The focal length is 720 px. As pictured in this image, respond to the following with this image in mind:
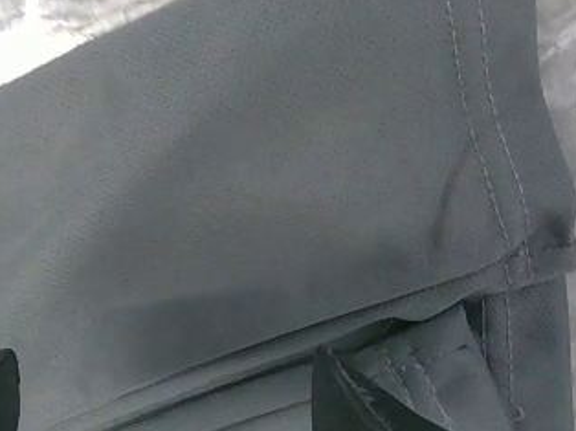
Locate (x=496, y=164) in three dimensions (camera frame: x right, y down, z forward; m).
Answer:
(0.048, -0.011, 0.177)

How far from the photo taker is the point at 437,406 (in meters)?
0.184

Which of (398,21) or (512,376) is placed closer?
(398,21)

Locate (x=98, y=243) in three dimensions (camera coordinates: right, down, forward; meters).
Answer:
(-0.046, 0.007, 0.171)

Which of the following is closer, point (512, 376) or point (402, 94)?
point (402, 94)

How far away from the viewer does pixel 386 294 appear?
0.589 ft

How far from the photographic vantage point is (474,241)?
179 mm

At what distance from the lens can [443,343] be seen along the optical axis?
18.5 cm

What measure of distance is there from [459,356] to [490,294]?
17 mm

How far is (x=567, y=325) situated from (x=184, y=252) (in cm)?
10.1

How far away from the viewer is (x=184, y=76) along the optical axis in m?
0.165

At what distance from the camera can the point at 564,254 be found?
184 millimetres

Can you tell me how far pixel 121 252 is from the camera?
173mm

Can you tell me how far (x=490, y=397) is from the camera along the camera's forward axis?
0.188 m

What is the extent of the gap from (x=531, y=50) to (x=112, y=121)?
3.78 inches

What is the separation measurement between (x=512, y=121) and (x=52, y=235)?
0.112 meters

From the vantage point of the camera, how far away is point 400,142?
17.5 cm

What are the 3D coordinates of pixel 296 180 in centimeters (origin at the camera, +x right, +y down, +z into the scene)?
(0.2, -0.8, 17.4)

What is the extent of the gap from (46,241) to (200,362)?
0.050 metres

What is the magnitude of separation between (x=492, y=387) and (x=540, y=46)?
0.278ft
